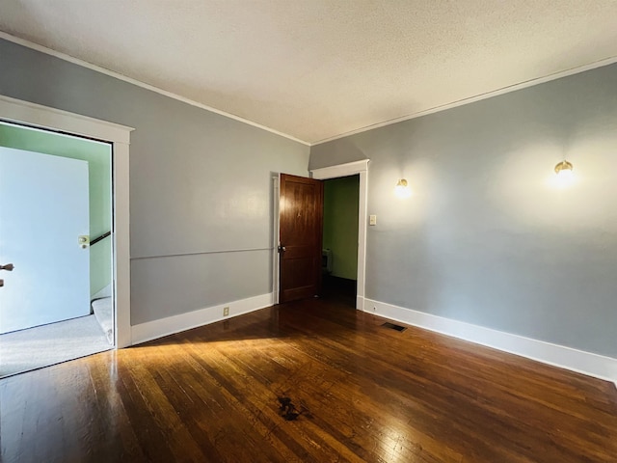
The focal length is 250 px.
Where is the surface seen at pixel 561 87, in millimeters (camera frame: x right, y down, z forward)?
(2322, -1323, 2254)

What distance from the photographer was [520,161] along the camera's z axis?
2.47m

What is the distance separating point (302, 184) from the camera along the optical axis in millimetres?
4082

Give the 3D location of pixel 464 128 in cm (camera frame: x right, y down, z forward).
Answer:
(178, -117, 280)

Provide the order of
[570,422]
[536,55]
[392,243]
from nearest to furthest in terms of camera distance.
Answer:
[570,422], [536,55], [392,243]

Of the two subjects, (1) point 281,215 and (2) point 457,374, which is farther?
(1) point 281,215

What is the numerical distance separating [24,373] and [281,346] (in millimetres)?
2114

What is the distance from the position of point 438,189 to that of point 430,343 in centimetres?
179

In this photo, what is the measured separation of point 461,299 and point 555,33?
2.45 metres

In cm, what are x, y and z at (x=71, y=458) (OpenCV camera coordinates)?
(-126, 121, 131)

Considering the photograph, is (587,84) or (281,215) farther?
(281,215)

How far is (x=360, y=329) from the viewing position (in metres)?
3.04

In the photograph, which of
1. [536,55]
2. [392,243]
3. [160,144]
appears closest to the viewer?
[536,55]

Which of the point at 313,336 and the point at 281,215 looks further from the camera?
the point at 281,215

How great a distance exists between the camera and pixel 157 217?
2688 mm

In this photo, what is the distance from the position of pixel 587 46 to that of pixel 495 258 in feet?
6.18

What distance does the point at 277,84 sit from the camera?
253cm

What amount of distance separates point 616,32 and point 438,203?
1.76m

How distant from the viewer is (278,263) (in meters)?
3.88

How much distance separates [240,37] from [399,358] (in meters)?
3.11

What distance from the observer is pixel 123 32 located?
6.09ft

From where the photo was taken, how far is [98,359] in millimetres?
2264

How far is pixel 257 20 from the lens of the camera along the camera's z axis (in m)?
1.72
